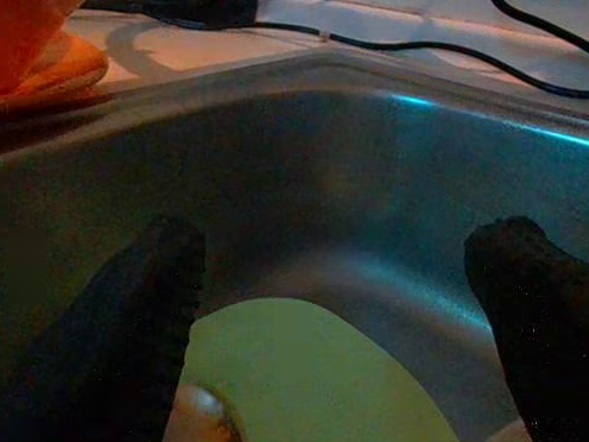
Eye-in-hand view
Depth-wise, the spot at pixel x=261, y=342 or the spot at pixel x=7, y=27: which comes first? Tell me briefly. The spot at pixel x=7, y=27, by the look of it.
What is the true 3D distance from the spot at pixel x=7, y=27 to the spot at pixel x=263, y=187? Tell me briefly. ~18.3 cm
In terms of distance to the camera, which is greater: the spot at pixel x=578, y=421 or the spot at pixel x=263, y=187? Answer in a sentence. I'd go with the spot at pixel x=263, y=187.
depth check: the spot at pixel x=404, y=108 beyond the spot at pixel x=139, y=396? yes
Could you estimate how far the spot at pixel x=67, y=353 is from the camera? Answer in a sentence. I'd estimate 6.3 cm.
